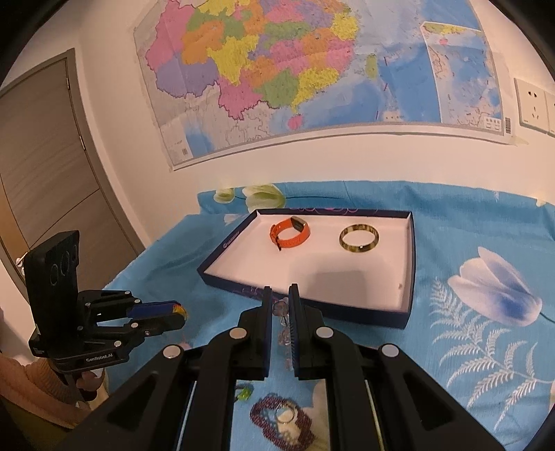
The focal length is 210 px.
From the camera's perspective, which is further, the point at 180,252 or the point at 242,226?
the point at 180,252

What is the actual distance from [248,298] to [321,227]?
0.175 m

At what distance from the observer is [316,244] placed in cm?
33.6

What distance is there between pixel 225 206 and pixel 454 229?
55.5cm

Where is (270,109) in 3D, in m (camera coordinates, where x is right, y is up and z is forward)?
(-0.017, 0.272, 0.383)

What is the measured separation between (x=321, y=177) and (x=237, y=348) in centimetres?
41.2

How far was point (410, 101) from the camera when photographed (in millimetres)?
247

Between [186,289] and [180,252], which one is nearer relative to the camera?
[186,289]

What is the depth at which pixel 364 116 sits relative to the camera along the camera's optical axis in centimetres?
30.8

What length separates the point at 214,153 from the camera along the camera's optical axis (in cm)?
53.3

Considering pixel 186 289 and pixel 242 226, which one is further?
pixel 242 226

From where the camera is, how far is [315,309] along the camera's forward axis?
9.8 centimetres

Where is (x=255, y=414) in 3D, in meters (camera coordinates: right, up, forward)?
(-0.023, -0.166, 0.151)

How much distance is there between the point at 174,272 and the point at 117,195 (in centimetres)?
112.7

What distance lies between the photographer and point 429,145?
0.274m

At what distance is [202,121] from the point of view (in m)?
0.482

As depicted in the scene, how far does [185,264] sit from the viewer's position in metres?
0.394

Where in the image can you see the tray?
(358, 280)
